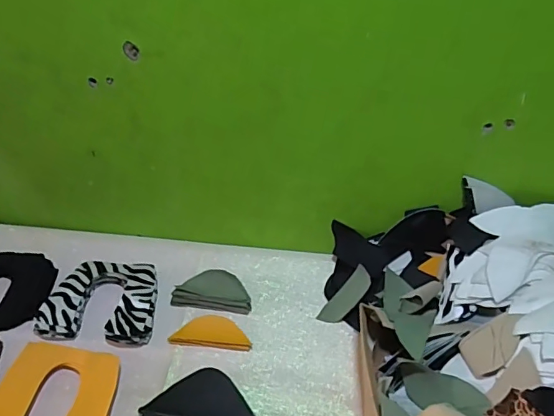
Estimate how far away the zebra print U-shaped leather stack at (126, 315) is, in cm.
69.0
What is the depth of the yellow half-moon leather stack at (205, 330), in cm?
66.7
